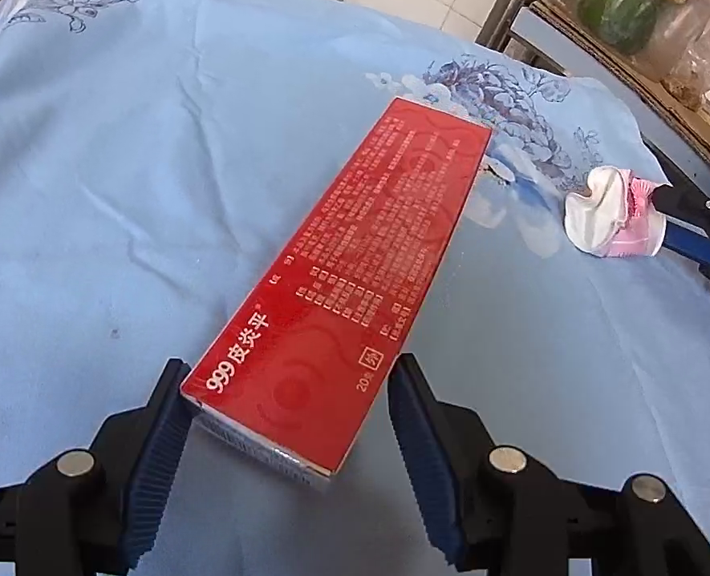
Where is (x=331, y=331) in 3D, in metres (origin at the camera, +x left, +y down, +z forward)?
(0.005, 0.010, 0.118)

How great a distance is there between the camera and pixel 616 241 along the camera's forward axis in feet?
0.88

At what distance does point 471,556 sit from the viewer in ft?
0.23

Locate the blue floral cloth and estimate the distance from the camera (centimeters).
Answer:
(104,214), 15.8 centimeters

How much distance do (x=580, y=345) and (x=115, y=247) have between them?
0.662ft

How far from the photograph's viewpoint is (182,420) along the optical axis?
0.11 metres

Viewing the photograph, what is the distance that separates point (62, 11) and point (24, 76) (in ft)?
0.18

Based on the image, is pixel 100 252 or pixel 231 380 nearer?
pixel 231 380

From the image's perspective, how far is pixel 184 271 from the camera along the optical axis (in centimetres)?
15.8

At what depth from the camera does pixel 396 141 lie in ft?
0.53

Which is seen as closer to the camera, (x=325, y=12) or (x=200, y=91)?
(x=200, y=91)

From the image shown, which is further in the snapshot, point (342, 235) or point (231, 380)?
point (342, 235)

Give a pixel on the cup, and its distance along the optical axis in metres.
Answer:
(609, 221), 0.262 metres

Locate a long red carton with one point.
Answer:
[344, 279]

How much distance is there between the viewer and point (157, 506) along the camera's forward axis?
0.267 feet

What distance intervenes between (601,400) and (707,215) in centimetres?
13.3

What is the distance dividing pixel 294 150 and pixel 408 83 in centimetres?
11.9

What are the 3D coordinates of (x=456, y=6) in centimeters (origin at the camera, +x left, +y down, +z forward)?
(-22.7, -57.9, 89.9)

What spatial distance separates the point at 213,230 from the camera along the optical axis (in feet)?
0.57

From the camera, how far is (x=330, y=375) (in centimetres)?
11.2
